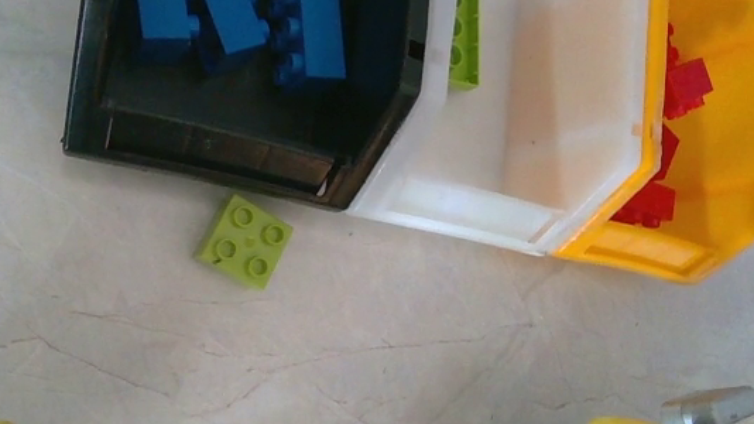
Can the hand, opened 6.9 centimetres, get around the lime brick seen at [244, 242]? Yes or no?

Yes.

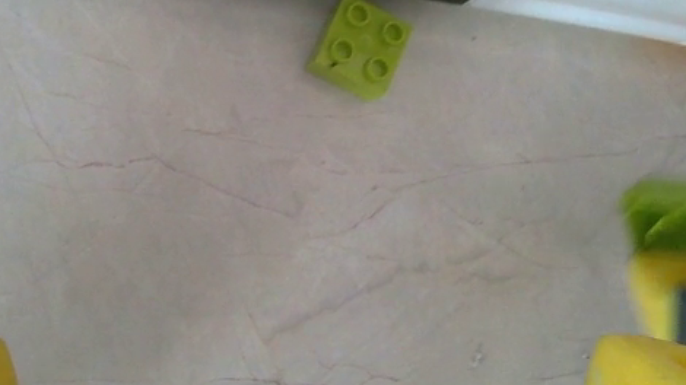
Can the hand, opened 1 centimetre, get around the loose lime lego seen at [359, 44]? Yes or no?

No.

